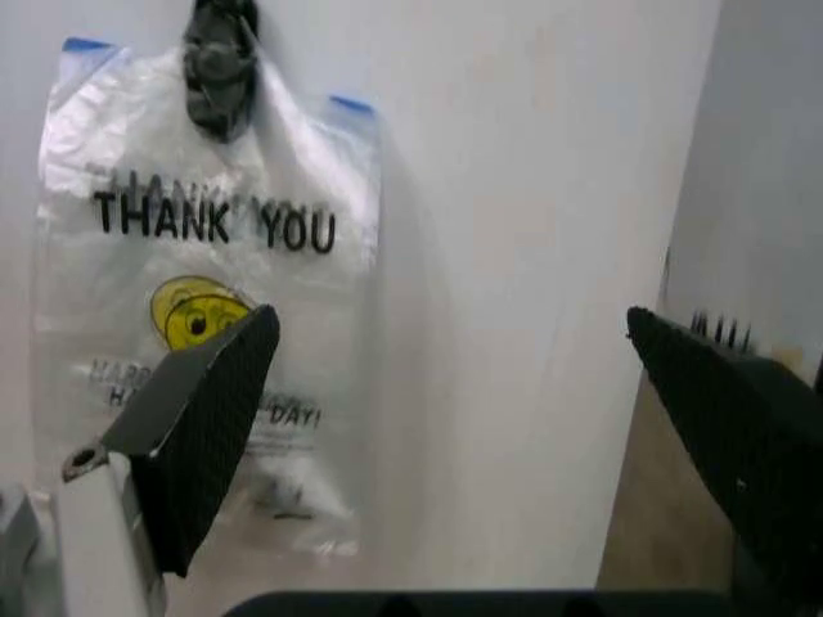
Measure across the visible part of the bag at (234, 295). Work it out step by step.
Actual size ≈ 32.1 cm
Endpoints: (35, 287), (368, 302)
Size in the image = √((368 - 35)² + (302 - 287)²) = 333 px
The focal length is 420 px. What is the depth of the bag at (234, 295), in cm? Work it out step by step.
Distance from the camera = focal length × actual size / size in the image = 420 × 32.1 / 333 = 40.5 cm
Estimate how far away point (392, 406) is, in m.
0.490
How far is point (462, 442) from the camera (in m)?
0.503
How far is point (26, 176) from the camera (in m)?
0.431
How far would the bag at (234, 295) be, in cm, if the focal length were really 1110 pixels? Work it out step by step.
Distance from the camera = focal length × actual size / size in the image = 1110 × 32.1 / 333 = 107.0 cm
